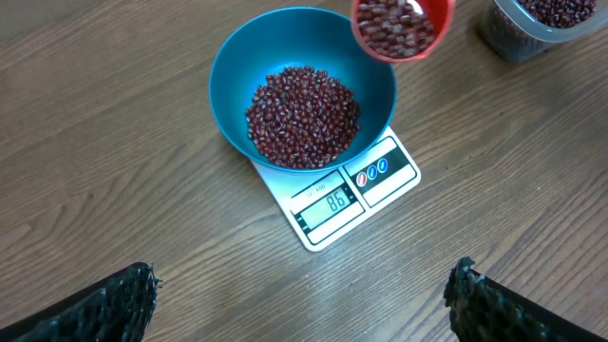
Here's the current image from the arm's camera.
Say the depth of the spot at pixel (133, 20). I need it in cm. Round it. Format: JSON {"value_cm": 42}
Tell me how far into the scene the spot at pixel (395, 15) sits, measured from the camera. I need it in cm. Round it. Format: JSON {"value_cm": 23}
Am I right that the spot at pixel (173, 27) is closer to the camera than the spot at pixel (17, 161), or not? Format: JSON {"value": false}
